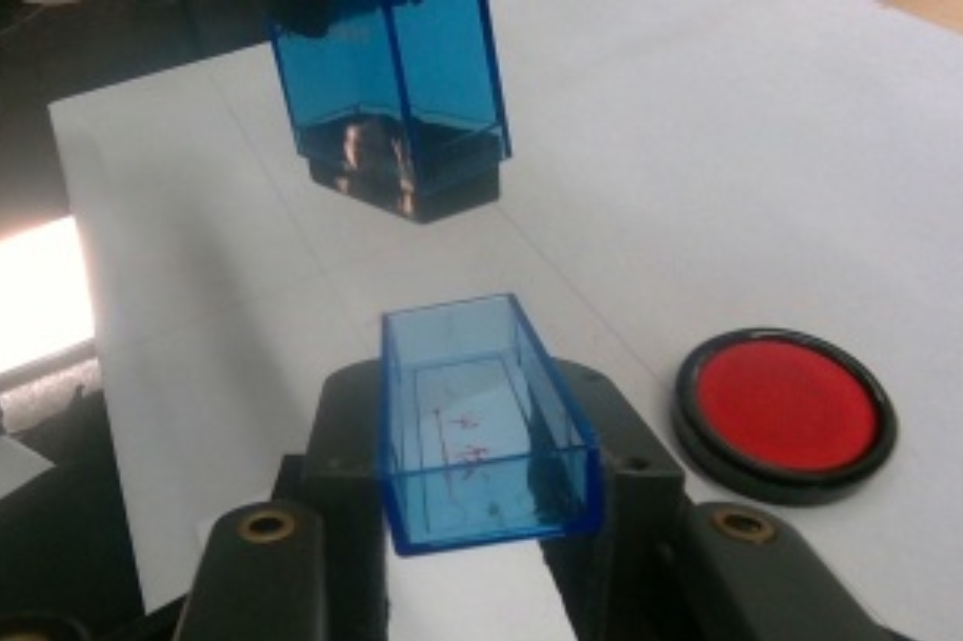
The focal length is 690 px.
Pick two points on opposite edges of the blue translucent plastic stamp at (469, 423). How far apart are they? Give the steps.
Actual size ≈ 2.4 cm
Opposite edges: (381, 436), (578, 408)
Size in the image = √((578 - 381)² + (436 - 408)²) = 199 px
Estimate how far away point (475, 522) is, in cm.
7.7
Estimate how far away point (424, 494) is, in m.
0.077
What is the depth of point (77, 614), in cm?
23.0
